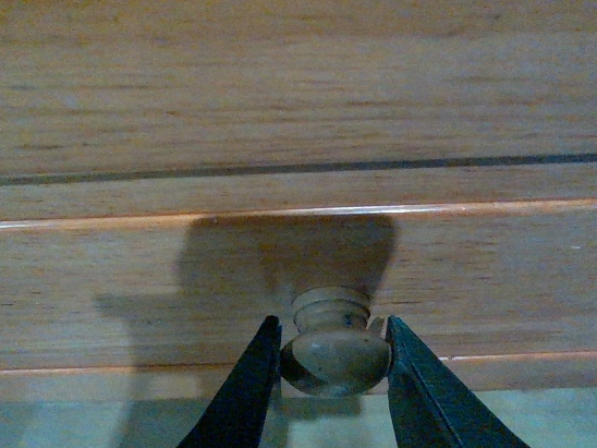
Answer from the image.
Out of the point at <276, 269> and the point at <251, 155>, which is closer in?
The point at <251, 155>

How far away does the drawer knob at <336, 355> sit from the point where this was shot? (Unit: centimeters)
8.6 centimetres

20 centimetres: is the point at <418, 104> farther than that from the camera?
No

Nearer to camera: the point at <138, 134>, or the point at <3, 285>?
The point at <138, 134>

